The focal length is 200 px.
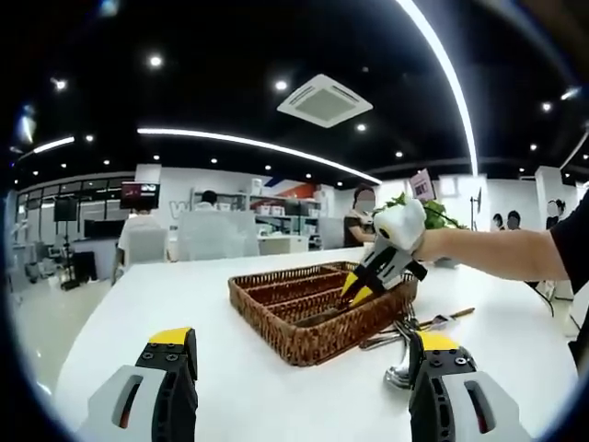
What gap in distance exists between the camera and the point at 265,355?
202mm

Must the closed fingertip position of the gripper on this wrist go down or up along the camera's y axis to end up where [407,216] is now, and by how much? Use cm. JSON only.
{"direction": "up", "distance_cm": 8.3}

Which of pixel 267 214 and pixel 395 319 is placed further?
pixel 267 214

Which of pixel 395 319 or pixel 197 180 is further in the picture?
pixel 197 180

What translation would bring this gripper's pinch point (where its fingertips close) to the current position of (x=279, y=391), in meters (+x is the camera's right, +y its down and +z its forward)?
(-0.022, 0.096, 0.018)

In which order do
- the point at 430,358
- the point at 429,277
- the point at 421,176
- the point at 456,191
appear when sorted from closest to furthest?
the point at 430,358 → the point at 429,277 → the point at 421,176 → the point at 456,191

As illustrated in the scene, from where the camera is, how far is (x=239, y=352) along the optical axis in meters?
0.204

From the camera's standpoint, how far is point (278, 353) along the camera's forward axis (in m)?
0.207

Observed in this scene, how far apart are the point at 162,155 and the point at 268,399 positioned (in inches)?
187.07

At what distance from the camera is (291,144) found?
11.282 ft

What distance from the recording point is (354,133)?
298.8 cm

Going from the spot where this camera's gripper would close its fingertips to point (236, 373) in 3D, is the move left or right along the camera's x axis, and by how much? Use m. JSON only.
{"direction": "left", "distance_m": 0.071}

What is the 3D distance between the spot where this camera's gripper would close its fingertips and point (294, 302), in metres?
0.159

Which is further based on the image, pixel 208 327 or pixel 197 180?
pixel 197 180

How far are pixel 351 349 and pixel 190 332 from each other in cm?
20.0

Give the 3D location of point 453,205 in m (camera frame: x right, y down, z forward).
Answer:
(3.465, -0.755, 3.514)

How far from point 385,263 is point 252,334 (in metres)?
0.249

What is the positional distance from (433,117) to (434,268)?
9.199 ft

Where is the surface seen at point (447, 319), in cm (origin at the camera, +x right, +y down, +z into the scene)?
(24.0, 13.5, 23.9)

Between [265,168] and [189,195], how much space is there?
1.998 metres

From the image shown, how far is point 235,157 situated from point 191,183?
1.157 meters

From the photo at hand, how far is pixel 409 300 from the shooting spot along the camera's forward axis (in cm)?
34.3

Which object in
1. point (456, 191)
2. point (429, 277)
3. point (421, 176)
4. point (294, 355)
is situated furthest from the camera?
point (456, 191)

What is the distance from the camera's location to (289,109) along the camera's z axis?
82.65 inches

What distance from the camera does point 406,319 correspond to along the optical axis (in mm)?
271

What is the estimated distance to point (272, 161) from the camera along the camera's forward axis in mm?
4393

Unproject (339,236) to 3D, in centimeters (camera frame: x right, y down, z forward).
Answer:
(35.3, -2.0, 196.9)
